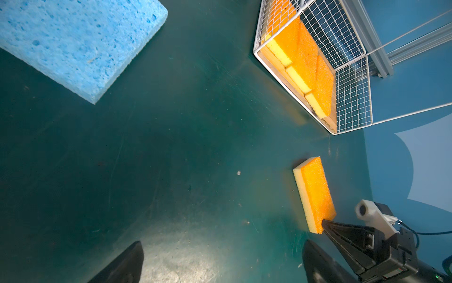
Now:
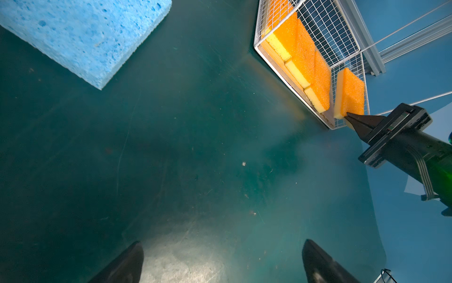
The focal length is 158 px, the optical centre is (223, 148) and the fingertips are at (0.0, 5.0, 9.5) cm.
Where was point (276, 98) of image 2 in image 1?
[275, 104]
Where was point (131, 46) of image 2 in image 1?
[125, 60]
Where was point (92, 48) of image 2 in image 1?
[85, 65]
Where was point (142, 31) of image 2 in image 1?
[137, 44]
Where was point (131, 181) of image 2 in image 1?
[123, 193]
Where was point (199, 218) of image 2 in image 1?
[191, 228]
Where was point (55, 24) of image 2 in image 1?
[48, 42]
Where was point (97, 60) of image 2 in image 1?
[90, 76]
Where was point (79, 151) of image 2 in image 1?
[72, 165]
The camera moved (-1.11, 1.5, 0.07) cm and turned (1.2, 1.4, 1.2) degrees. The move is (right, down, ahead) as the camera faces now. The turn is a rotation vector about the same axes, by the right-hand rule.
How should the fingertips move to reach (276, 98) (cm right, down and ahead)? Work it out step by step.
Same point in image 1: (275, 104)
Lens distortion: small
Corrected for the turn = (275, 104) rotated by (-1.2, -1.4, -1.2) degrees = (270, 107)
Parallax in y = 107 - 98 = 9 px, too small to triangulate
Estimated depth: about 27.5 cm
Right of the camera: about 9.2 cm
Down from the camera: about -8.1 cm
From the fingertips = (right, down, depth) - fingertips = (9.2, -8.1, 27.5) - (0.0, 5.0, 9.5) = (9.2, -13.1, 18.0) cm
If I closed now, would that point be between the fingertips? no
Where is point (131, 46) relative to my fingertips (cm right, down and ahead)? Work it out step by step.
Same point in image 1: (125, 60)
Lens distortion: small
Corrected for the turn = (125, 60) rotated by (-1.2, -1.4, -1.2) degrees = (119, 65)
Parallax in y = 65 - 46 = 19 px
Pixels from centre = 65 - 148 = -83 px
Depth = (focal length * move down - pixels from centre * move ahead) / parallax = (158 * 1.5 - (-83) * 0.07) / 19 = (237 - (-5.81)) / 19 = 242.81 / 19 = 12.8 cm
Right of the camera: about -7.5 cm
Down from the camera: about -7.7 cm
From the fingertips = (right, down, depth) - fingertips = (-7.5, -7.7, 12.8) - (0.0, 5.0, 9.5) = (-7.5, -12.7, 3.3) cm
If I closed now, would that point be between the fingertips? no
